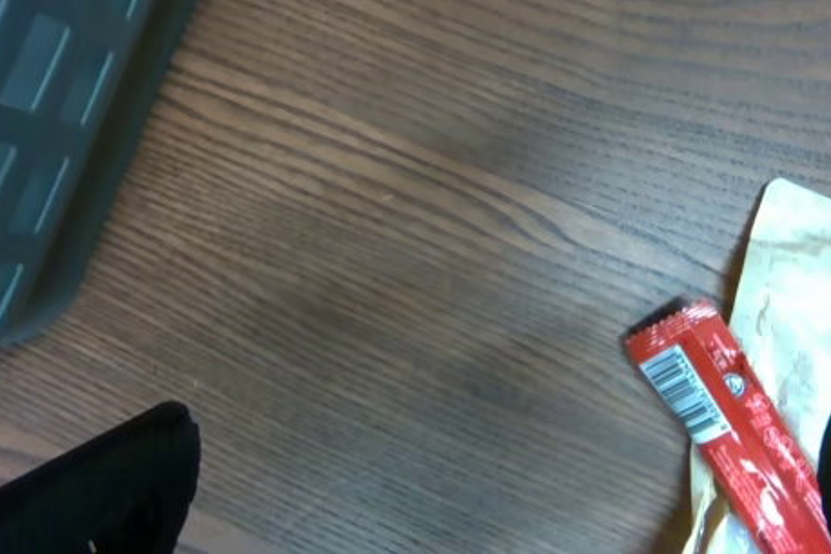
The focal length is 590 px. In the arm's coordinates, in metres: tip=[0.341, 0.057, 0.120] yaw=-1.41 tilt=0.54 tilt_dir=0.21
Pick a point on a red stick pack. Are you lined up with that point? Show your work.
Red stick pack: at (690, 360)
Where the gripper would land: (508, 346)
Gap right in the picture ≈ 0.063 m
Gap up in the picture ≈ -0.002 m
Picture right, in the arm's axes = (cos(yaw), sin(yaw)) = (cos(-1.41), sin(-1.41)) = (0.160, -0.987)
Picture up, in the arm's axes = (-sin(yaw), cos(yaw)) = (0.987, 0.160)
Move = gap right × picture right + gap up × picture up = 0.063 × (0.160, -0.987) + (-0.002) × (0.987, 0.160) = (0.008, -0.063) m
Target = tip + move = (0.341, 0.057) + (0.008, -0.063) = (0.349, -0.006) m
Length of the move = √(0.008² + (-0.063)²) = 0.064 m
Lined up (within 0.02 m)? 0.064 ≥ 0.02, so no
